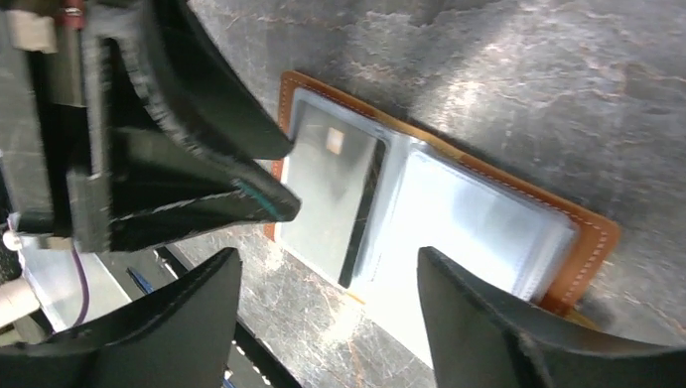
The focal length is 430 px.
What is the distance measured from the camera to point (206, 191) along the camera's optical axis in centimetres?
16.3

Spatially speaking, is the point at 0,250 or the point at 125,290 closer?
the point at 125,290

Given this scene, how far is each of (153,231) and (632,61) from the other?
170mm

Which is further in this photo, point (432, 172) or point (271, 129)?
point (271, 129)

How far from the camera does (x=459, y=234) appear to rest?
0.565 feet

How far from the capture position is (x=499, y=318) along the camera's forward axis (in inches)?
3.34

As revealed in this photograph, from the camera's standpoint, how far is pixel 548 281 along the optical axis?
16.1 centimetres

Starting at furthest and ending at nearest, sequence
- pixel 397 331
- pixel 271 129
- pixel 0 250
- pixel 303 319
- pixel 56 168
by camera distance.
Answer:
1. pixel 0 250
2. pixel 303 319
3. pixel 397 331
4. pixel 271 129
5. pixel 56 168

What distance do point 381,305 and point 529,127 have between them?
0.12 meters

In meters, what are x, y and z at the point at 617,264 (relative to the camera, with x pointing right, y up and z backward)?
(0.093, -0.024, -0.147)

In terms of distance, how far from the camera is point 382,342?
23.5 cm

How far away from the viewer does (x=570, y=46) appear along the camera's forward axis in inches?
5.36

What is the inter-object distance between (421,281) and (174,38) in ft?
0.40

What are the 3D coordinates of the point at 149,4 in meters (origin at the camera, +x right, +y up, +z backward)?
(-0.046, 0.045, -0.101)

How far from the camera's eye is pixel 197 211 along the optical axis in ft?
0.56

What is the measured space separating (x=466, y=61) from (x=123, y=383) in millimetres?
145

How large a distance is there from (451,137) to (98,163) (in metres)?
0.12

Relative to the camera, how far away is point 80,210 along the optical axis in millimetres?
132

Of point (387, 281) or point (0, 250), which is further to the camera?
point (0, 250)

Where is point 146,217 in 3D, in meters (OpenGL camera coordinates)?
(-0.075, -0.009, -0.160)

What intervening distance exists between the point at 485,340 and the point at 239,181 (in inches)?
4.25

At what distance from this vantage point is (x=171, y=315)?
8.6cm

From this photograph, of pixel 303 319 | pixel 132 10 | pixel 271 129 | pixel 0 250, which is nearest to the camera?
pixel 132 10
